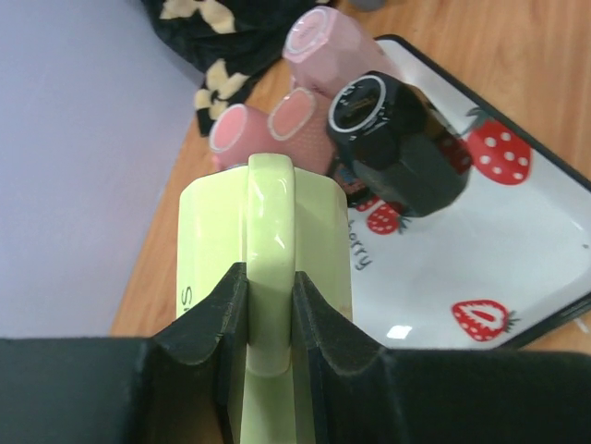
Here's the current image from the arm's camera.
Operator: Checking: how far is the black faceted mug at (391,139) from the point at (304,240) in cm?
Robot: 15.0
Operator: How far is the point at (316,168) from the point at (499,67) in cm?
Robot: 18.3
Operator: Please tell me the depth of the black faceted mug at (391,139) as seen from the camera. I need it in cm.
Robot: 27.8
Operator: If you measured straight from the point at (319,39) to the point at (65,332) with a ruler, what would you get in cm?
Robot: 55.3
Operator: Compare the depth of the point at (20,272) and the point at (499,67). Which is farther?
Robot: point at (20,272)
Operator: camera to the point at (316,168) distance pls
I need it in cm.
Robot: 36.4
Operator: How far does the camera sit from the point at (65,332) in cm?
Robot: 58.9
